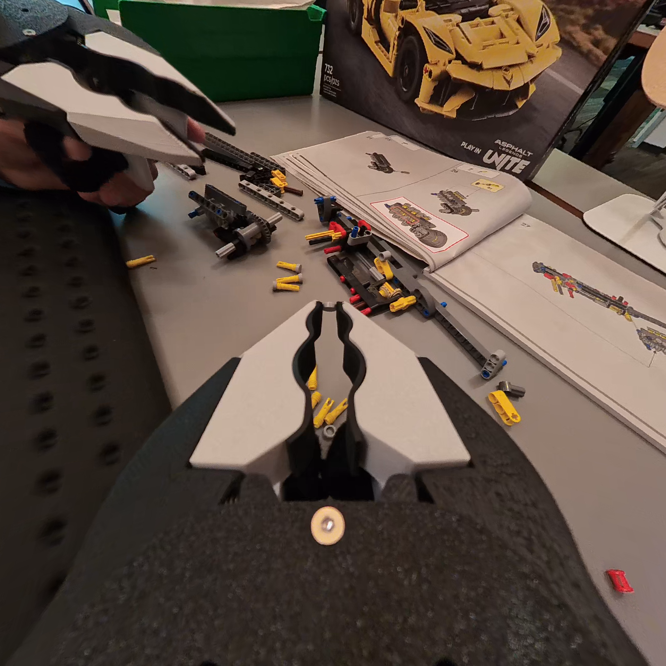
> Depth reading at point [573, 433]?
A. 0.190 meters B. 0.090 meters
A
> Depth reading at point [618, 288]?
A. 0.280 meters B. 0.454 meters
A
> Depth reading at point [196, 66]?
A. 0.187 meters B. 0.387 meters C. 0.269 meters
B
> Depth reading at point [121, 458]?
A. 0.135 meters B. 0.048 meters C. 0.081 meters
A
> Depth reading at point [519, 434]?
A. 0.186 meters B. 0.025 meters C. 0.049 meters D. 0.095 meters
A
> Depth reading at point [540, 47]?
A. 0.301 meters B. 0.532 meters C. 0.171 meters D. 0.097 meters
A
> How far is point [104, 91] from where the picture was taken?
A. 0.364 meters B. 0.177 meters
B
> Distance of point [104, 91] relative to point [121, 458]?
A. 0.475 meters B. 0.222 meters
B
